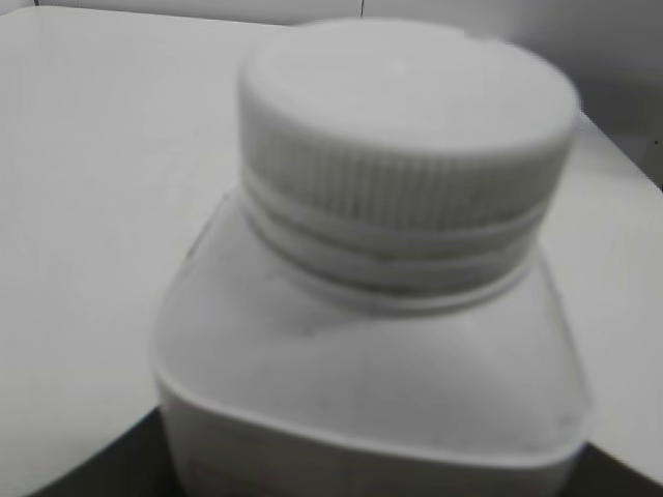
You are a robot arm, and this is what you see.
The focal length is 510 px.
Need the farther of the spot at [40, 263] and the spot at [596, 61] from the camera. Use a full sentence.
Between the spot at [596, 61] and the spot at [40, 263], the one that lies farther from the camera is the spot at [596, 61].
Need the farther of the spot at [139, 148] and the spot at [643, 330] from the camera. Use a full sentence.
Between the spot at [643, 330] and the spot at [139, 148], the one that lies farther from the camera is the spot at [139, 148].
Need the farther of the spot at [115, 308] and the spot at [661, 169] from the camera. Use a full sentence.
Between the spot at [661, 169] and the spot at [115, 308], the one that lies farther from the camera is the spot at [661, 169].
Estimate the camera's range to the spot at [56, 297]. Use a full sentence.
The range from the camera to the spot at [56, 297] is 0.21 m.
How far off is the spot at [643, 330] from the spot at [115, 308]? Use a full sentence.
The distance from the spot at [115, 308] to the spot at [643, 330] is 0.22 m.
